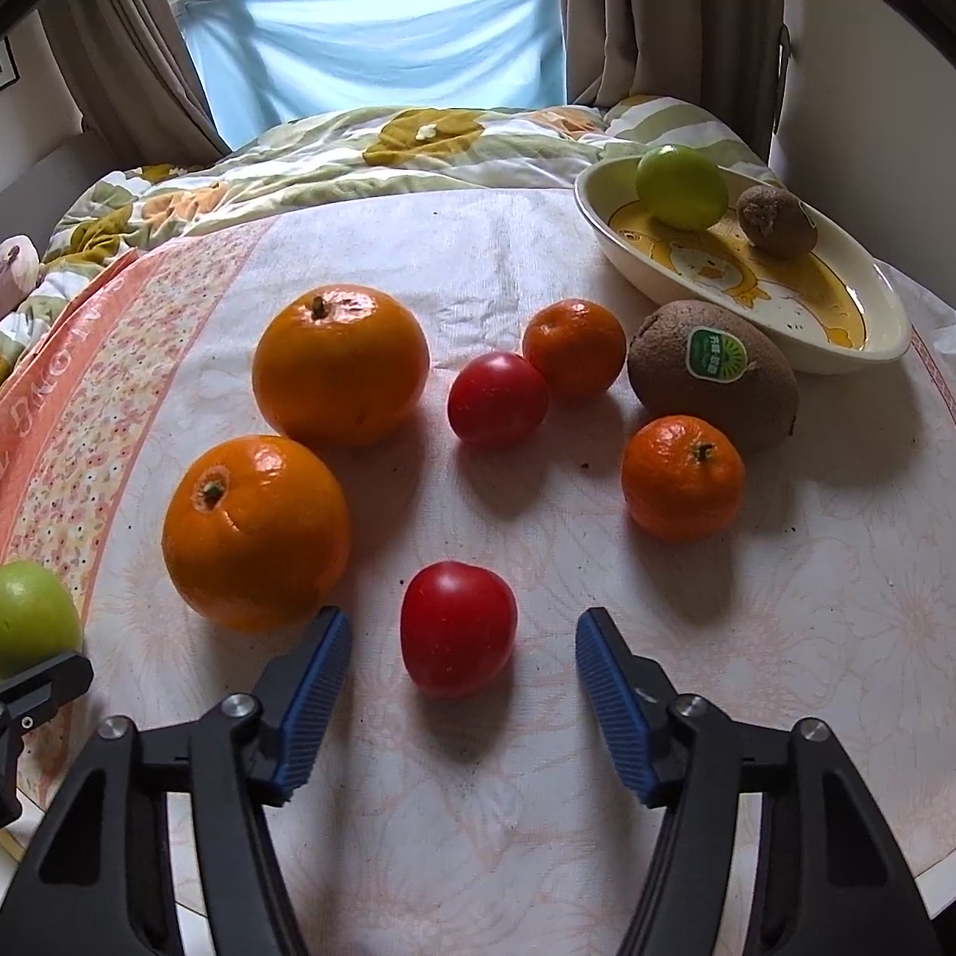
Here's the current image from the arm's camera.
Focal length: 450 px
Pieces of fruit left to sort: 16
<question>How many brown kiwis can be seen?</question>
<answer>Two kiwis.</answer>
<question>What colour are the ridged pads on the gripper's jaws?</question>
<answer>The ridged pads are blue.</answer>
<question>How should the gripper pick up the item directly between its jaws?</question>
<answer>Close the jaws slowly and squeeze gently so its soft skin doesn't split or bruise.</answer>
<question>Which is the far one, the red tomato seen at (x=457, y=629) or the oval dish seen at (x=740, y=291)?</question>
<answer>The oval dish.</answer>
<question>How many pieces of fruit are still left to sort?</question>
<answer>There are 16 pieces of fruit left to sort.</answer>
<question>The red tomato seen at (x=457, y=629) — how wide is it in reality?</question>
<answer>That'd be about 1.1 inches.</answer>
